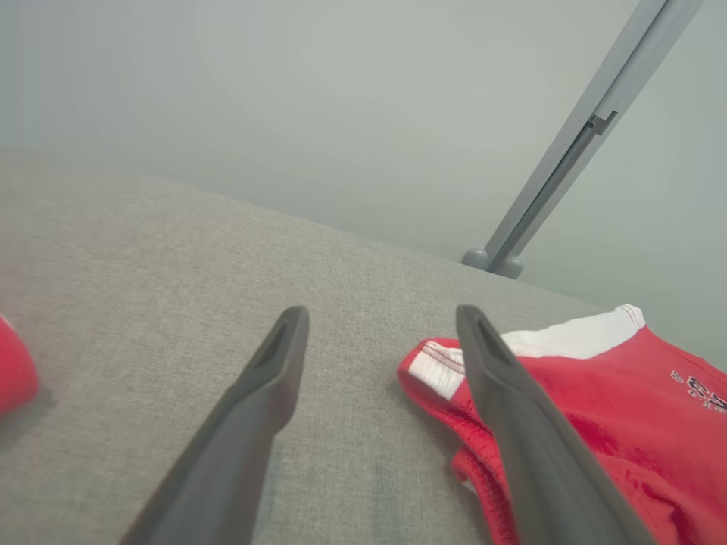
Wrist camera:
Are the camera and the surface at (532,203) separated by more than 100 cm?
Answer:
No
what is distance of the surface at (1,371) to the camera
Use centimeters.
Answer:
Looks like 11.6 cm.
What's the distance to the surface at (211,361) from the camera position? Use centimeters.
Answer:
About 17.3 cm.
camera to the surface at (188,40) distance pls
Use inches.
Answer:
The depth is 17.9 in.
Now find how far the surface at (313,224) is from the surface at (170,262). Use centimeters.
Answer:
Roughly 11.3 cm.
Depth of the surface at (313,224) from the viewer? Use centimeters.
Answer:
Its depth is about 29.9 cm.
